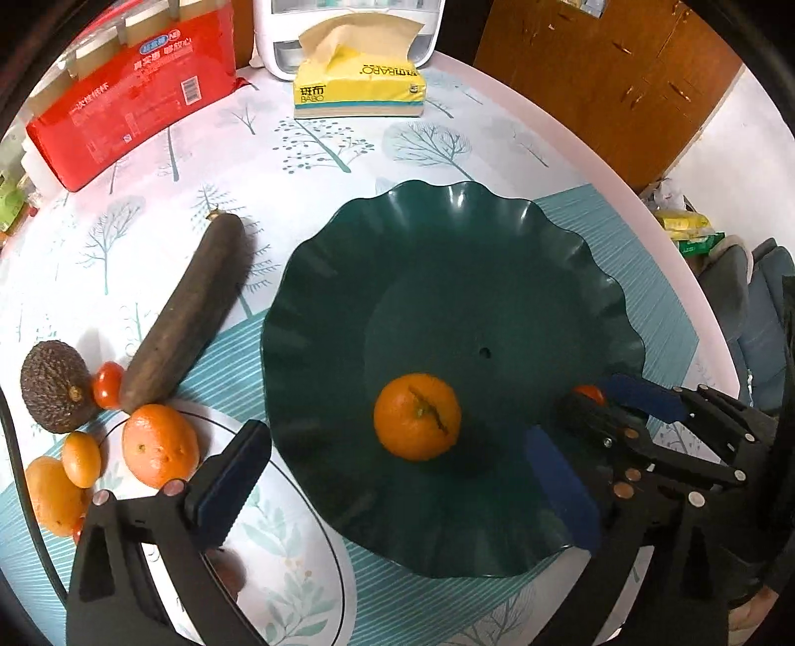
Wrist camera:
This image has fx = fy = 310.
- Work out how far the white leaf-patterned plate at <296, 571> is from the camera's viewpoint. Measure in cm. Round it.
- Approximately 12 cm.
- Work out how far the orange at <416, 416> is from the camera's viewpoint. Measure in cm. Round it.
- Approximately 12 cm.
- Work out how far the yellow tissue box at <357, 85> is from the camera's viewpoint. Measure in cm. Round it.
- Approximately 22 cm.
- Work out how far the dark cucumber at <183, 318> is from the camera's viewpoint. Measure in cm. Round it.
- Approximately 13 cm.
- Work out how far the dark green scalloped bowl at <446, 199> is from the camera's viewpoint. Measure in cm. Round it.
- Approximately 19 cm.
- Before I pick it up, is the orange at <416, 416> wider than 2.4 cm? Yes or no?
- Yes
